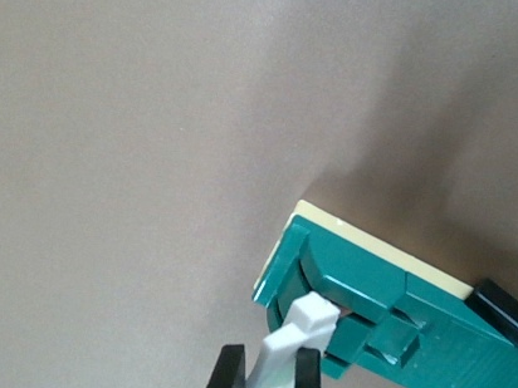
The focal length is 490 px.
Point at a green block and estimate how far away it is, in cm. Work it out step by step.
Pixel: (409, 329)
Edge pixels: (376, 373), (431, 266)
Size in the image = sqrt((431 - 376)^2 + (373 - 266)^2) = 120 px
Real size: about 5.0 cm
Distance = focal length * real size / size in the image = 490 * 5.0 / 120 = 20.4 cm
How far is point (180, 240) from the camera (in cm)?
23.2
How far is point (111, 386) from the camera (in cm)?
27.8
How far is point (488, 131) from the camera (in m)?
0.188
